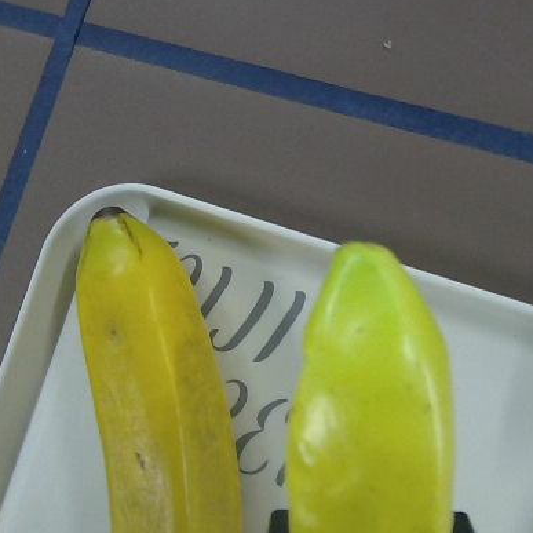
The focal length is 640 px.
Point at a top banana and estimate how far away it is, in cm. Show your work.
Position in the image: (154, 380)
Endpoints: (91, 383), (215, 363)
Apparent size = √((215 - 91)² + (383 - 363)²) = 126 px
Physical size ≈ 3.8 cm
Depth = focal length × physical size / apparent size = 640 × 3.8 / 126 = 19.3 cm
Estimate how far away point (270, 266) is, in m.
0.23
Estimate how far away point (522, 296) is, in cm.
21.2
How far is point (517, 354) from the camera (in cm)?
20.7
